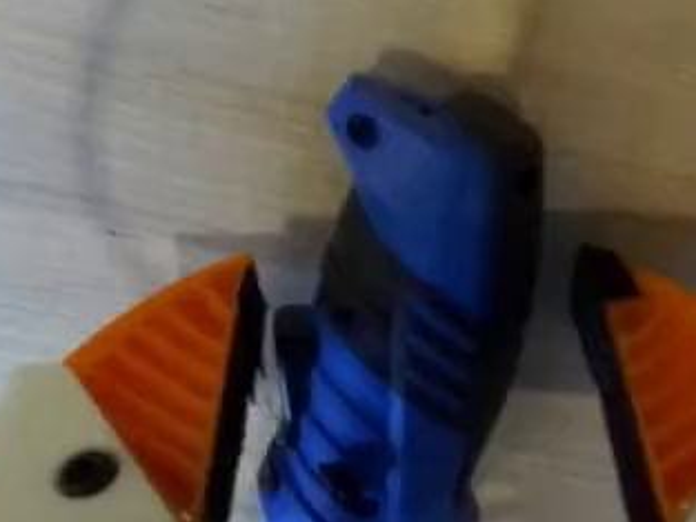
Prompt: I want the one farther from the camera, point (265,29) or point (625,318).
Response: point (265,29)

Prompt: Does point (565,378) appear closer to the camera than point (374,305) in this picture?
Response: no

Prompt: Which is closer: point (74,192), point (443,440)?
Response: point (443,440)

Prompt: Please tell me the depth of point (290,167) as seen from the camera.
Response: 204 mm

Prompt: How far would I have to move to get from point (625,318) to point (374,305) in a straight line?
Response: 53 mm

Prompt: I'm wondering how far point (74,192) is from point (265,29).
Response: 67 mm

Prompt: Give me the direct distance from point (443,440) to point (565,378).
Response: 47 mm

